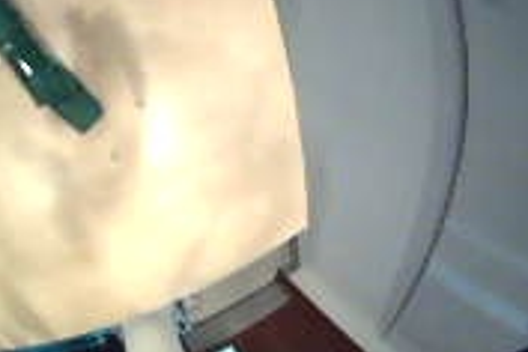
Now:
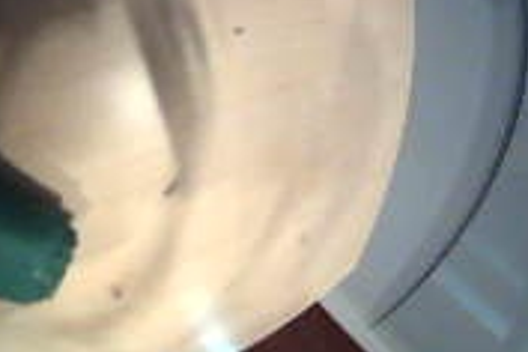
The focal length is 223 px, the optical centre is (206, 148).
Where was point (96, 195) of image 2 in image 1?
[114, 106]
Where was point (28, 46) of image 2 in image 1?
[100, 62]
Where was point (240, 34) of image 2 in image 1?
[158, 58]
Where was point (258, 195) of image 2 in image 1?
[175, 117]
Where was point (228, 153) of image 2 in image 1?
[158, 96]
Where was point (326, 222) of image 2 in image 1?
[231, 150]
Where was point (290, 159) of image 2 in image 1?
[188, 103]
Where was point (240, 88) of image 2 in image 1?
[160, 74]
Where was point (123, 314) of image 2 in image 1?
[116, 177]
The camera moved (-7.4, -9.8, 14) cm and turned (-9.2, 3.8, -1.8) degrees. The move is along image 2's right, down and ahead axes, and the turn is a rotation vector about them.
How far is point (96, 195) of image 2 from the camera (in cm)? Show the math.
Match in image 1: (114, 106)
Lens distortion: too large to triangulate
Estimated depth ≈ 6.8 cm
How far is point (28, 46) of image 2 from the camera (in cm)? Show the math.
Match in image 1: (100, 62)
Lens distortion: too large to triangulate
Estimated depth ≈ 4.4 cm
